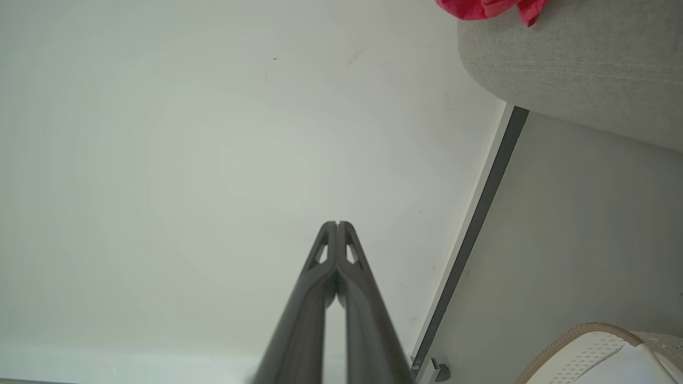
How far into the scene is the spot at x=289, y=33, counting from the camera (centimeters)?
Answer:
51.1
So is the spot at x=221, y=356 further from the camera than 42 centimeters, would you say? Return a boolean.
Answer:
true
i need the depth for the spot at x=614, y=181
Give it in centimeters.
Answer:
42.5
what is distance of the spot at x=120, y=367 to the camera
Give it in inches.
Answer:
38.6
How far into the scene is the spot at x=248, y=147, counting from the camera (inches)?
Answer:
24.2
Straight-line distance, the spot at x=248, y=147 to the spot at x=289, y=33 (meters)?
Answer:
0.256
